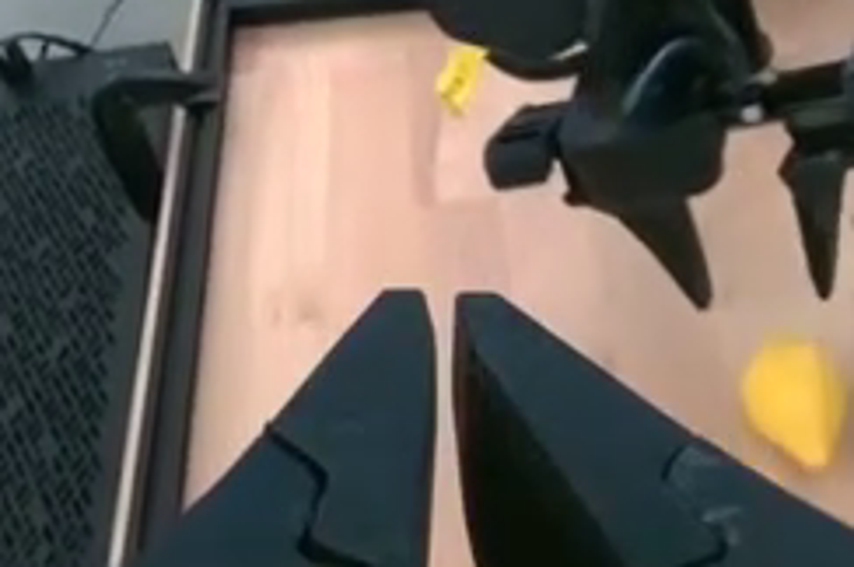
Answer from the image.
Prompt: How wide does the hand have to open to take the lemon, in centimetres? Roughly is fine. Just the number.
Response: 4

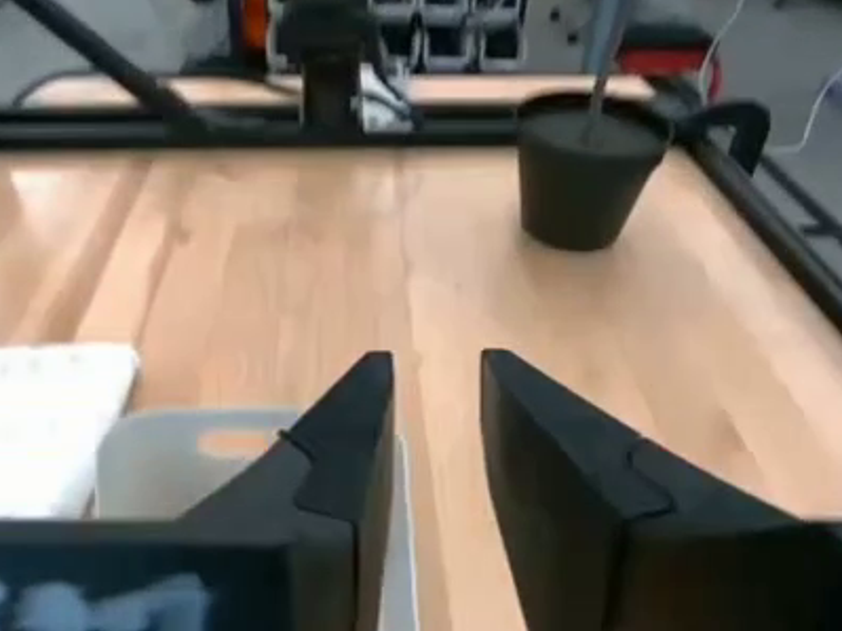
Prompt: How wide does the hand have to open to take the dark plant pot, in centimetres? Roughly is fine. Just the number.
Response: 10

